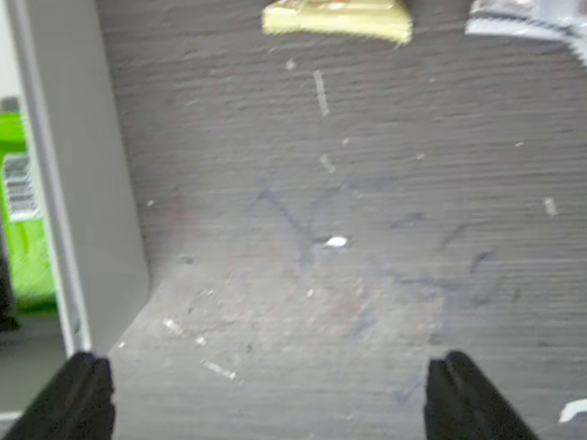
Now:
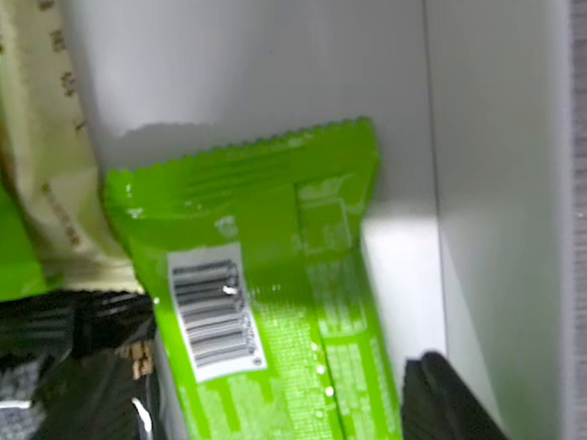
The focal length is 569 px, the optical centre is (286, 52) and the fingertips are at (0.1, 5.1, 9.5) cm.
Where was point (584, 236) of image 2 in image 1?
[190, 116]
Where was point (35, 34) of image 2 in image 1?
out of view
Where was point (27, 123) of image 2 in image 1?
out of view
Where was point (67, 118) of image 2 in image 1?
out of view
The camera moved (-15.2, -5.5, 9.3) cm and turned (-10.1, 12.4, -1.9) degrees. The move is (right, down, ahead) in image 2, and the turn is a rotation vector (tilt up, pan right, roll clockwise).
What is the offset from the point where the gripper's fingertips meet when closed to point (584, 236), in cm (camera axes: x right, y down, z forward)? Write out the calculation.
Same point in image 1: (190, 116)
Lens distortion: small
With the camera's turn undone = (190, 116) rotated by (10.1, -12.4, 1.9) degrees = (56, 10)
Parallax in x = 56 - 584 = -528 px
Pixels from centre = 56 - 286 = -230 px
Depth = (focal length × move right - pixels from centre × move ahead) / parallax = (569 × (-15.2) - (-230) × 9.3) / (-528) = (-8648.8 - (-2139)) / (-528) = -6509.8 / (-528) = 12.3 cm
Right of the camera ≈ 6.5 cm
Down from the camera ≈ 3.7 cm
Offset = (right, down, depth) - fingertips = (6.5, 3.7, 12.3) - (0.1, 5.1, 9.5) = (6.4, -1.4, 2.8) cm
Between the fingers? no
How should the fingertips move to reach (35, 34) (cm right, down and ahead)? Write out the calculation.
Same point in image 1: out of view, so can't triangulate
Depth ≈ 9.6 cm
Right of the camera = (x - centre x) × depth / focal length = (35 - 286) × 9.6 / 569 = -4.2 cm
Down from the camera = (y - centre y) × depth / focal length = (34 - 52) × 9.6 / 569 = -0.3 cm
Offset = (right, down, depth) - fingertips = (-4.2, -0.3, 9.6) - (0.1, 5.1, 9.5) = (-4.3, -5.4, 0.1) cm
Between the fingers? no
